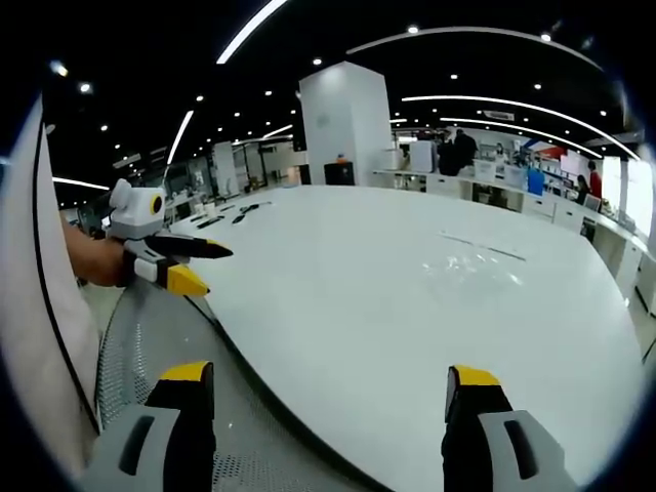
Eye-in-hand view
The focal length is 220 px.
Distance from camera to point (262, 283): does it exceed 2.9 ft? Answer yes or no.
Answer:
No.
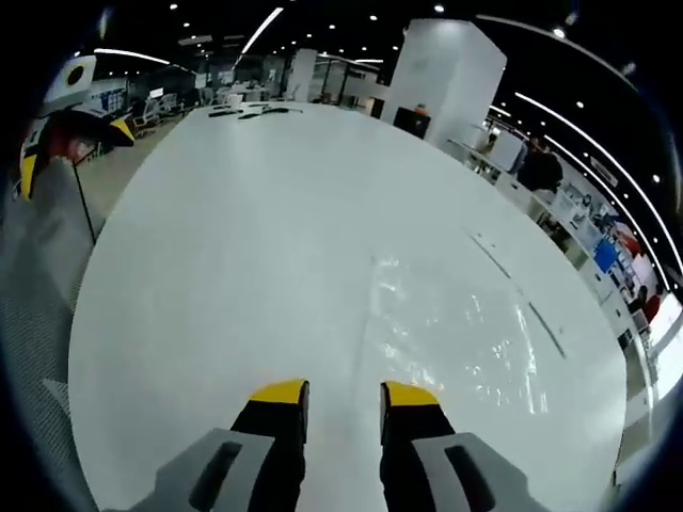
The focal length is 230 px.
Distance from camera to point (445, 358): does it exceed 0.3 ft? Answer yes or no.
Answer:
Yes.
